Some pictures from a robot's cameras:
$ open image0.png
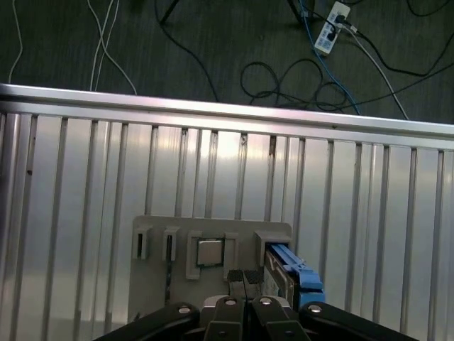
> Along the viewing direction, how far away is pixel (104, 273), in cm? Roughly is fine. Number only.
37
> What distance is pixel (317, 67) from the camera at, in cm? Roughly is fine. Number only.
126
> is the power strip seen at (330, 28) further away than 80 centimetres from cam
yes
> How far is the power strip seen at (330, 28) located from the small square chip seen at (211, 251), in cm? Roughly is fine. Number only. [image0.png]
125
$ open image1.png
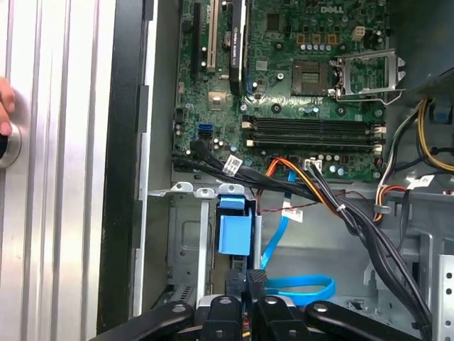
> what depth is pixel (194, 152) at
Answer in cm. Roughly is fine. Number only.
33
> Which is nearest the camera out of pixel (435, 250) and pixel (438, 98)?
pixel (435, 250)
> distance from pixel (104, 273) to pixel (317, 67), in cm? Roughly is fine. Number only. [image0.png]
122
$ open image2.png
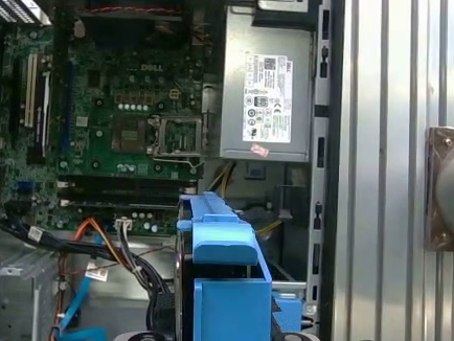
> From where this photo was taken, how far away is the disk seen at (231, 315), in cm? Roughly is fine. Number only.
11
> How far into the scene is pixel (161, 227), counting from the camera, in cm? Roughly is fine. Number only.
50
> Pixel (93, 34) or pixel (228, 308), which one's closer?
pixel (228, 308)
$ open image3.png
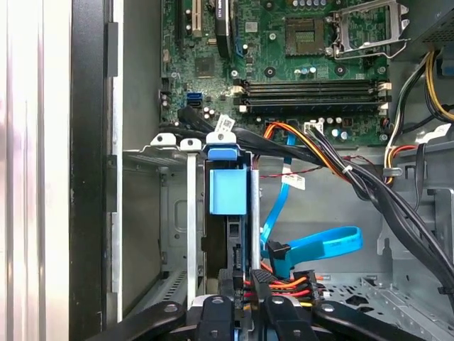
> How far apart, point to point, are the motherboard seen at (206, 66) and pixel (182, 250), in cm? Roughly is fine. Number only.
21
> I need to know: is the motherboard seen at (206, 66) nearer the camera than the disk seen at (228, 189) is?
no
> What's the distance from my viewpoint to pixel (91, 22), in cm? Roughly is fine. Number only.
15
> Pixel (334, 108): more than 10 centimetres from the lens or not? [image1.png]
yes
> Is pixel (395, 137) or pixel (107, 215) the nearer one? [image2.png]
pixel (107, 215)
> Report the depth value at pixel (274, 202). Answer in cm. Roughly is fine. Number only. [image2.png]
53
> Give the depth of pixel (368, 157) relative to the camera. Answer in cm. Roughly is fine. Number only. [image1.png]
32
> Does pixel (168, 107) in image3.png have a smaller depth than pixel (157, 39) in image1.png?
no
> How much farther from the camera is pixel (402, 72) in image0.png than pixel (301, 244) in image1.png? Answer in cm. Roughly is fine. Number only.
93
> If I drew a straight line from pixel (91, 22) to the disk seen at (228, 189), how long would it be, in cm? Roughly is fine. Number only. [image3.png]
12
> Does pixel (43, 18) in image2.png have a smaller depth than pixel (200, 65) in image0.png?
yes
